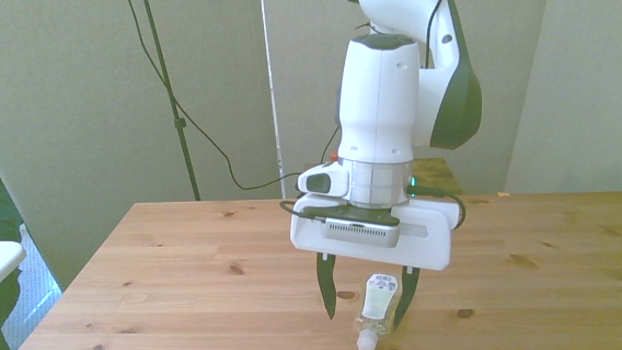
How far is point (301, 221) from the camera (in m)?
0.540
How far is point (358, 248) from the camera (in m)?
0.528
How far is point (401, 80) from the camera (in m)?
0.438
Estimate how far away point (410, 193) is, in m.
0.499
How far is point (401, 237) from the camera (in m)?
0.506
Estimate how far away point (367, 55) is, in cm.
43.5
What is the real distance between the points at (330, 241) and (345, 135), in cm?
13.5
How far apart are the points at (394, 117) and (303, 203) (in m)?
0.151
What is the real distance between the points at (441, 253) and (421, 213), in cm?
5.4
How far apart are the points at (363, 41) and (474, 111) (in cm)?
16.5
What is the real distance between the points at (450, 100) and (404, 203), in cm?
13.6
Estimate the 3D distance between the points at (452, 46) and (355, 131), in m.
0.211
